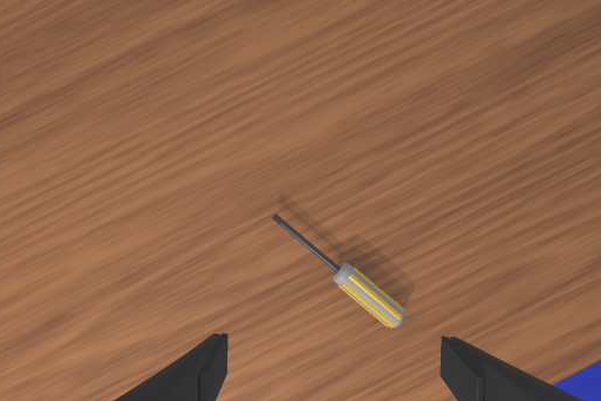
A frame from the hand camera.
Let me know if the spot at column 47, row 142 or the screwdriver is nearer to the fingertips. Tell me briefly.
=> The screwdriver is the nearer one.
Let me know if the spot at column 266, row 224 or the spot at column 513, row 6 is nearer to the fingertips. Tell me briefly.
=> The spot at column 266, row 224 is the nearer one.
